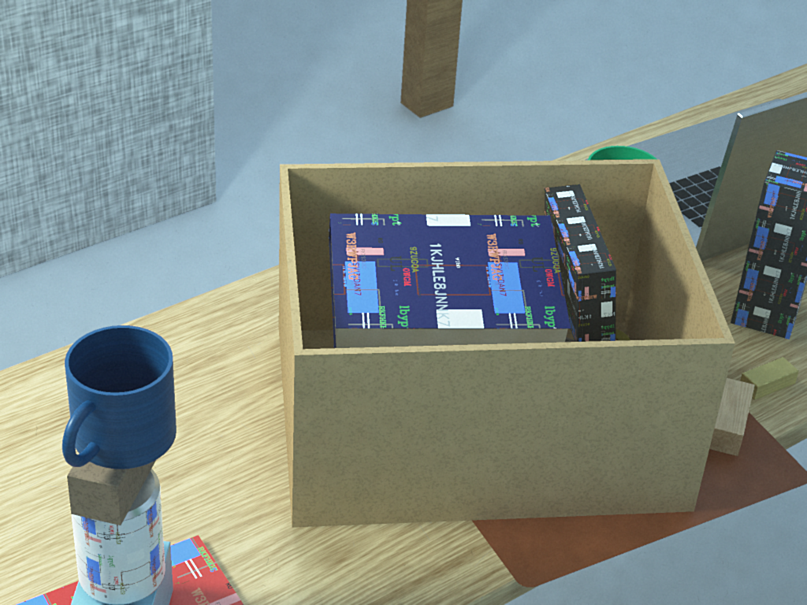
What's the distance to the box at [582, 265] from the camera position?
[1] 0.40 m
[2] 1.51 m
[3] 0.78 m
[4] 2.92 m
2
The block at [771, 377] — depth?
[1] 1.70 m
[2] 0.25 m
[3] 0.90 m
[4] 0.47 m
1
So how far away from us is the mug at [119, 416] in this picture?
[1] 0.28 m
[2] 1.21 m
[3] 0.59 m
2
